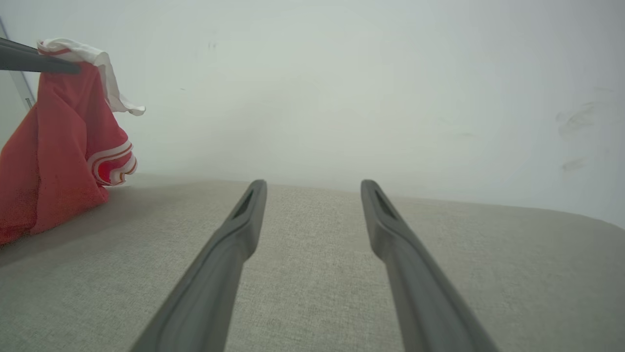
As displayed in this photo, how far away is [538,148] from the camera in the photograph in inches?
17.85

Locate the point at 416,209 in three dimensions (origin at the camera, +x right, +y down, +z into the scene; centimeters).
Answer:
(15.7, 5.5, 35.6)

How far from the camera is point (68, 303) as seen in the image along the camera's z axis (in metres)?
0.22

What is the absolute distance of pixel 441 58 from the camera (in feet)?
1.43

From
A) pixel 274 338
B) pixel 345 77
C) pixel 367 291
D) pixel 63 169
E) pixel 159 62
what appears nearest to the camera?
pixel 274 338

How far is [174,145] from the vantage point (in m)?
0.67

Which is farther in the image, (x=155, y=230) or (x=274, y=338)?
(x=155, y=230)

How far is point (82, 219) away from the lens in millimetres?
346

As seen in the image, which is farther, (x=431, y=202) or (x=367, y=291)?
(x=431, y=202)

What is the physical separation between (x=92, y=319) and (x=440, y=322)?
29.0 centimetres

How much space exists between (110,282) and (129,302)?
0.143ft

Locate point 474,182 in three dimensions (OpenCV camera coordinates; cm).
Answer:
(35.5, 2.0, 51.1)

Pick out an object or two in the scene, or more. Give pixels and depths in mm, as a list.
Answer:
- garment (53,156): 279 mm

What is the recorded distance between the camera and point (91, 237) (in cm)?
30.5

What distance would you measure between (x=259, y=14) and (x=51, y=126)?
1.309 feet

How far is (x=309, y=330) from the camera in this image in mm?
192

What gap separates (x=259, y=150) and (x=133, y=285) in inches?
16.23

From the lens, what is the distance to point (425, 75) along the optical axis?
45.3 cm
